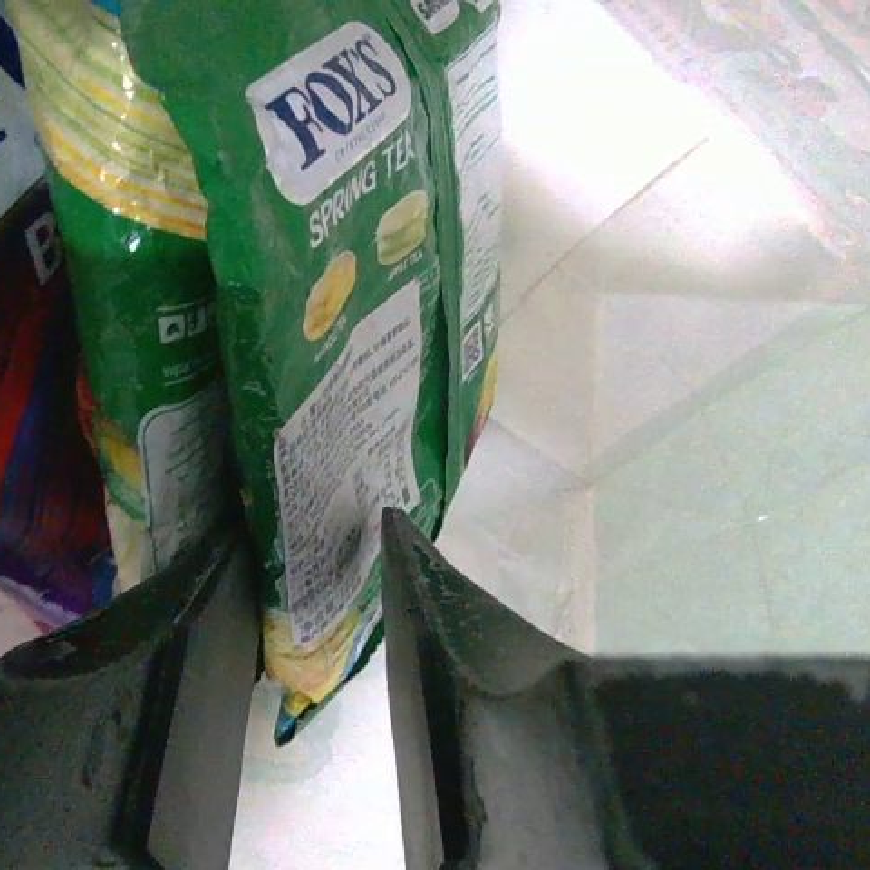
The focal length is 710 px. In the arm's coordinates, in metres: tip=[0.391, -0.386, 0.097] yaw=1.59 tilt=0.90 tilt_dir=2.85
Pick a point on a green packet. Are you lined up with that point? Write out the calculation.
Green packet: pixel (314, 116)
Spot straight below the gripper: (357, 529)
Offset right in the image: about -0.021 m
Offset up in the image: about 0.066 m
Image right, in the arm's axes = (cos(yaw), sin(yaw)) = (cos(1.59), sin(1.59)) = (-0.019, 1.000)
Image up, in the arm's axes = (-sin(yaw), cos(yaw)) = (-1.000, -0.019)
Move = offset right * image right + offset up * image up = -0.021 * (-0.019, 1.000) + 0.066 * (-1.000, -0.019) = (-0.066, -0.022) m
Target = tip + move = (0.391, -0.386) + (-0.066, -0.022) = (0.325, -0.408) m
Distance to move = sqrt((-0.066)^2 + (-0.022)^2) = 0.070 m
Lined up (within 0.02 m)? 0.070 >= 0.02, so no
